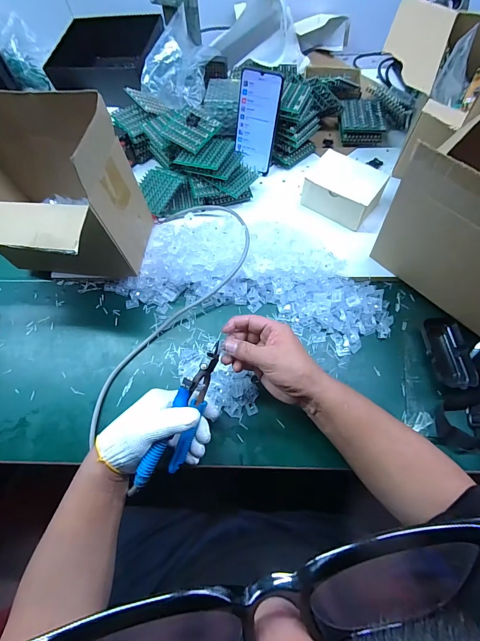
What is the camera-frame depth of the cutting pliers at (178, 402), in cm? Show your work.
Edge pixels: (218, 340), (140, 488)
Actual span parallel to the image plane ≈ 21.4 cm
Apparent span = √((218 − 140)² + (488 − 340)²) = 167 px
Focal length ≈ 320 px
Depth = focal length × actual span / apparent span = 320 × 21.4 / 167 = 41.0 cm
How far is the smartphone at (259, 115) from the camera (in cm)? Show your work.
Edge pixels: (263, 68), (249, 167)
Actual span parallel to the image plane ≈ 18.3 cm
Apparent span = √((263 − 249)² + (167 − 68)²) = 100 px
Depth = focal length × actual span / apparent span = 320 × 18.3 / 100 = 58.6 cm
